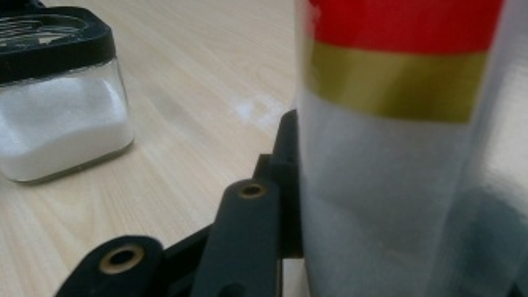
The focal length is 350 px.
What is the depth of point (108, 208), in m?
0.194
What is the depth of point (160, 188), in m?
0.210
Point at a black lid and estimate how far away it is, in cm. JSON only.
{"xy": [43, 43], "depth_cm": 17.8}
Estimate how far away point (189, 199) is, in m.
0.205
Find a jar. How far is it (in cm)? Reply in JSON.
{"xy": [54, 102], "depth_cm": 19.2}
